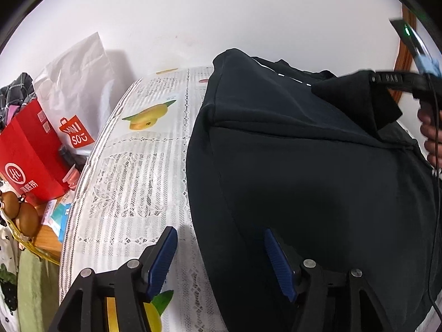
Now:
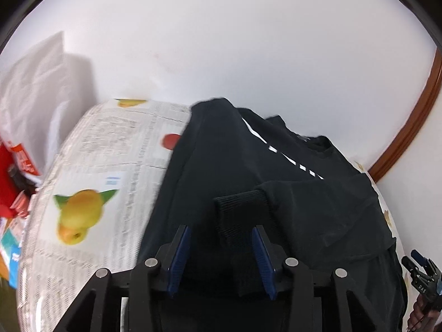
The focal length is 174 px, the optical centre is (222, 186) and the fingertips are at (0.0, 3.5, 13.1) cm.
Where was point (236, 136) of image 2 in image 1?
[252, 68]
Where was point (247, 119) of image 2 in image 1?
[257, 60]
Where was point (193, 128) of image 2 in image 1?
[218, 70]
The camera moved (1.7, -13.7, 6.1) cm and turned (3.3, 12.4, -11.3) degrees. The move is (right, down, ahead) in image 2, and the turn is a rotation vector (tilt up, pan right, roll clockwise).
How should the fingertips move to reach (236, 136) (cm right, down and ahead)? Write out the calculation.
In image 1: (252, 68)
Lens distortion: too large to triangulate
Depth by eye ≈ 22.0 cm
Right of the camera ≈ 1.9 cm
Down from the camera ≈ -6.4 cm
Offset = (right, down, depth) - fingertips = (1.9, -6.4, 22.0) - (0.0, 3.5, 13.1) = (1.9, -9.9, 8.9) cm
Between the fingers? no
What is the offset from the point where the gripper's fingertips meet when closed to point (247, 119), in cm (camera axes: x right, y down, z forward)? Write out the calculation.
In image 1: (257, 60)
Lens distortion: too large to triangulate
Depth by eye ≈ 29.0 cm
Right of the camera ≈ 4.5 cm
Down from the camera ≈ -11.9 cm
Offset = (right, down, depth) - fingertips = (4.5, -11.9, 29.0) - (0.0, 3.5, 13.1) = (4.5, -15.4, 15.9) cm
Between the fingers? no
